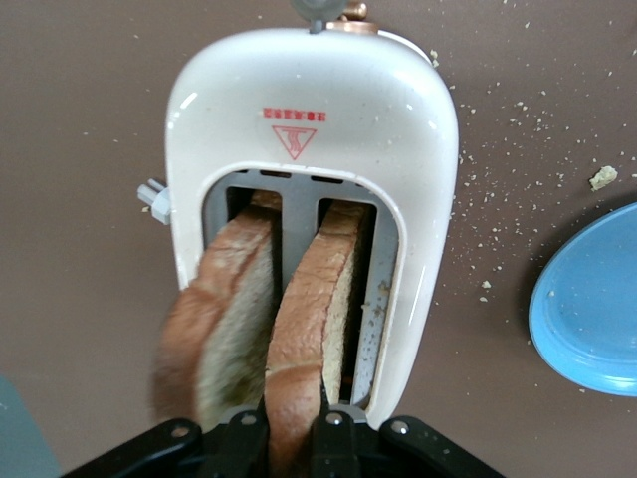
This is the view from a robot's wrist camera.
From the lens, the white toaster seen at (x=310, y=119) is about 5.7 inches away.
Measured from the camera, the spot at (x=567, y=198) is 11.9 inches away.
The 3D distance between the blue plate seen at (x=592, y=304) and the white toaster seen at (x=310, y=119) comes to 12.8 inches.
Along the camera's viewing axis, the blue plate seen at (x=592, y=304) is 13.3 inches out.
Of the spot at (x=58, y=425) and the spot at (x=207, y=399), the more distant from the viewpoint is the spot at (x=58, y=425).
